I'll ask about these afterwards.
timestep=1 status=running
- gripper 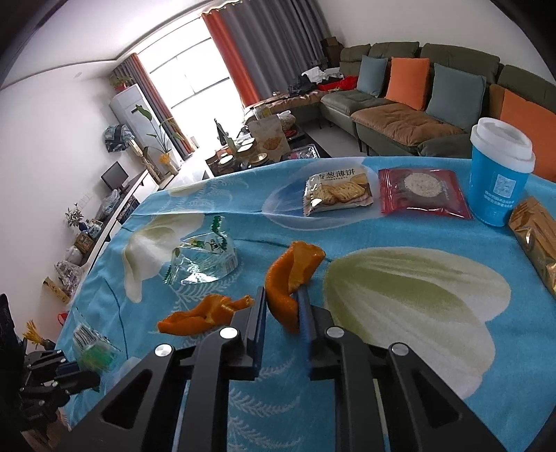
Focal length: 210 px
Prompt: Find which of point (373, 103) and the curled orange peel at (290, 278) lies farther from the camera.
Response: point (373, 103)

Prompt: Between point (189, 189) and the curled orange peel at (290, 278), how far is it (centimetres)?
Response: 26.5

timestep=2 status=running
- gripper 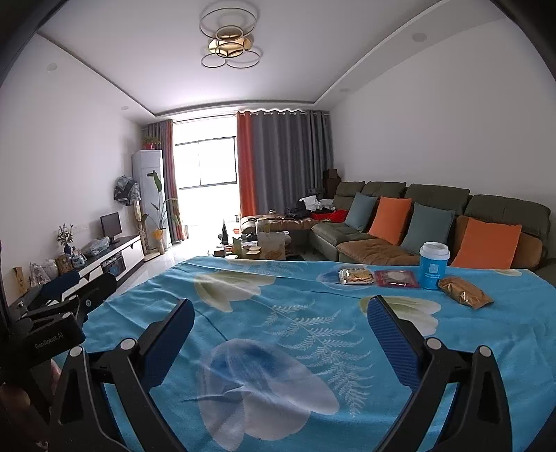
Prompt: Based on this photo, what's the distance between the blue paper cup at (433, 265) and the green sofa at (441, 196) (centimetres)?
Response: 151.5

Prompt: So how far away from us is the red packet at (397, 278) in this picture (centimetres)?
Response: 35.3

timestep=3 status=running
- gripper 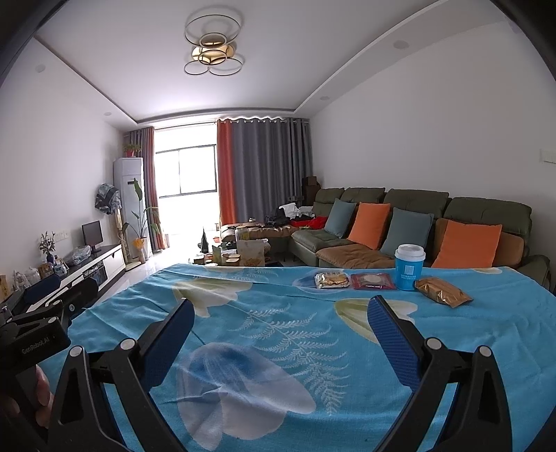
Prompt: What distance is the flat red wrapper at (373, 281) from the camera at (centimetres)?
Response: 37.5

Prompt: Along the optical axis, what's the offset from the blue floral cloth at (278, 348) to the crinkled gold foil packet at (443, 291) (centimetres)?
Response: 4.0

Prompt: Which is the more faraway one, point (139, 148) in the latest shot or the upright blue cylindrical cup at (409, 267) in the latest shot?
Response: point (139, 148) in the latest shot

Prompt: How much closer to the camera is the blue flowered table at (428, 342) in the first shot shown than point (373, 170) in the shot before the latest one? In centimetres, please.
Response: 245.3

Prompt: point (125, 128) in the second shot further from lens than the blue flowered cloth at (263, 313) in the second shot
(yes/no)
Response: yes

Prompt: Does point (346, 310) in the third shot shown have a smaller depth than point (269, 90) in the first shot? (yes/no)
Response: yes

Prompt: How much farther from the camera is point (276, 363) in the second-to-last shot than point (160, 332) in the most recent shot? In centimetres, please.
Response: 12.9

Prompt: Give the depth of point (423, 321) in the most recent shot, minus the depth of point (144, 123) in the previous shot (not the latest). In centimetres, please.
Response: -263.3

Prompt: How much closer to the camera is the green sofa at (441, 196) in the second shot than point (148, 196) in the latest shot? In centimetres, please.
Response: 182.9

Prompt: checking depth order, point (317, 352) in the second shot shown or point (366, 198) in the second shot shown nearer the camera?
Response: point (317, 352) in the second shot shown

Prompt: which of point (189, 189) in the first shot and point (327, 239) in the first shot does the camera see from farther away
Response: point (189, 189) in the first shot

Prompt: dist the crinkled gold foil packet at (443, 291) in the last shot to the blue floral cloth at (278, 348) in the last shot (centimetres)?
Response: 28.0

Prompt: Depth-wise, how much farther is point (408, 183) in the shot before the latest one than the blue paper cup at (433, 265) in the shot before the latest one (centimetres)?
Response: 161.9

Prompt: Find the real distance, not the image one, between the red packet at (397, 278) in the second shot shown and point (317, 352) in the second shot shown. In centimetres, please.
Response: 23.2

